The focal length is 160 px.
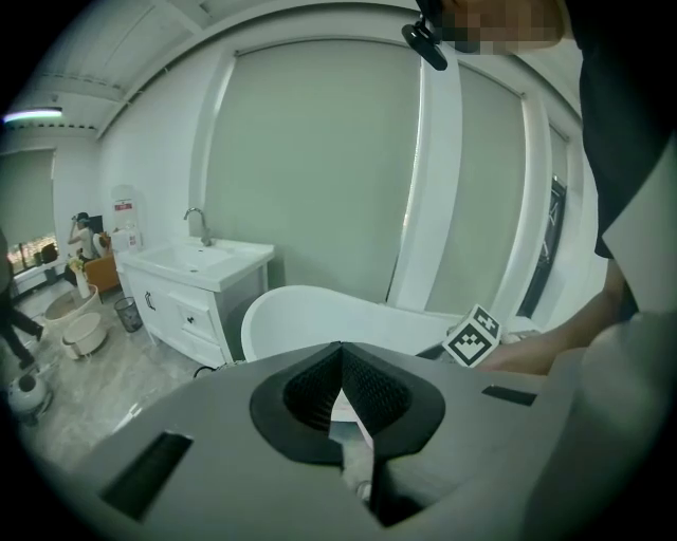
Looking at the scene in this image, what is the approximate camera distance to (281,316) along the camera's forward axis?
2.390 feet

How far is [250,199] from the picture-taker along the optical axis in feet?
3.43

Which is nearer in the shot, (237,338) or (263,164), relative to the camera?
(237,338)

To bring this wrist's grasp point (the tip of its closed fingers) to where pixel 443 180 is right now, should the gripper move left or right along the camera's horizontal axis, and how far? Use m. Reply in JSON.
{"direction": "right", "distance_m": 0.590}

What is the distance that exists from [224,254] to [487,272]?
6.461 ft

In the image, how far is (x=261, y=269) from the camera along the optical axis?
948mm

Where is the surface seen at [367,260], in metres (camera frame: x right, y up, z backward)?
(0.201, 0.040, -1.121)

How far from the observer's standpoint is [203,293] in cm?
53.6

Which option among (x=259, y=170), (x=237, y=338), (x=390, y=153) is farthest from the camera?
(x=259, y=170)

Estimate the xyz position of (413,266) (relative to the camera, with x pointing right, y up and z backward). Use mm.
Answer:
(452, -4, -927)

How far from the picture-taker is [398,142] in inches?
33.96

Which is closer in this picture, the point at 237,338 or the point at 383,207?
the point at 237,338

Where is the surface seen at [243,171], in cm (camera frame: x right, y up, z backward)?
(-71.0, 70.6, -98.6)

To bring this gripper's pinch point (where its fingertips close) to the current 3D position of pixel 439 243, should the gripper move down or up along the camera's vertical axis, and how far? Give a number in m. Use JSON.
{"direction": "up", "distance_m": 0.190}

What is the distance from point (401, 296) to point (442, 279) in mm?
420

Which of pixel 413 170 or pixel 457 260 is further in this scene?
pixel 457 260

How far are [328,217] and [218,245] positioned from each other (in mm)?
808

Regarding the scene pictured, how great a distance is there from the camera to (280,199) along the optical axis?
1.03 meters

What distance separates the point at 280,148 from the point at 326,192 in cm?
46.7

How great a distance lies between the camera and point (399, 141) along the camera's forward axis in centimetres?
85.9

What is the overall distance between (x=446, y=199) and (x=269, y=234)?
119.6cm

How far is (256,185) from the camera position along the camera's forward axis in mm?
1013

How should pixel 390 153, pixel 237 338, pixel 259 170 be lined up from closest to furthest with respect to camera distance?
pixel 237 338
pixel 390 153
pixel 259 170

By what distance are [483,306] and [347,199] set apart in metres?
1.51

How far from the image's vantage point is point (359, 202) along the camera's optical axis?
3.309ft

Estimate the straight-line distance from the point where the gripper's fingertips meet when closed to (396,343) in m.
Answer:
1.03

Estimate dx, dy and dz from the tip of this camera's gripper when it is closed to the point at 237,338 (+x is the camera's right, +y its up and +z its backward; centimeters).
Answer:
(-54.7, -33.2, -61.1)
